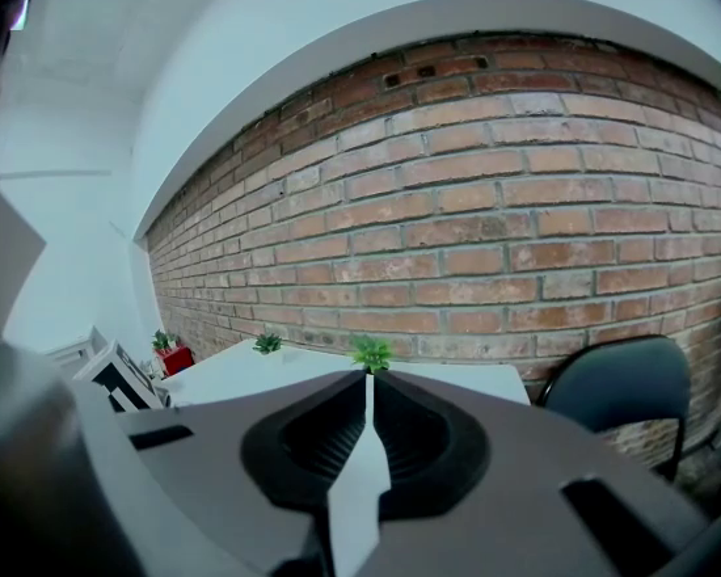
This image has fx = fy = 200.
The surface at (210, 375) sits 0.438 metres from the camera.
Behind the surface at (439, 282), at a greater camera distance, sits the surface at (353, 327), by 0.106 metres.
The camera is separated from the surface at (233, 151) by 0.521 metres.
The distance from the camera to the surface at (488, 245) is 0.303 metres.
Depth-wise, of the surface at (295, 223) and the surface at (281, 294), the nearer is the surface at (295, 223).
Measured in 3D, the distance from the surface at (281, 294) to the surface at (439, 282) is 0.419 metres.
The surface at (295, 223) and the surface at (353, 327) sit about 0.291 metres from each other.
